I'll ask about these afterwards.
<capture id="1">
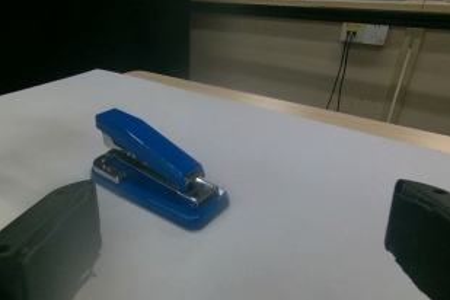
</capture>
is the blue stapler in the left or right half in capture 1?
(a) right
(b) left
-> b
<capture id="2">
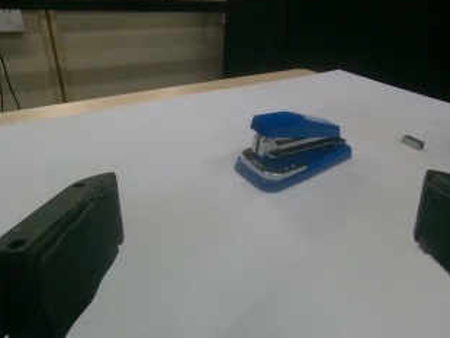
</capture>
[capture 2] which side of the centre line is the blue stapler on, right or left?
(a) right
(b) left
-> a
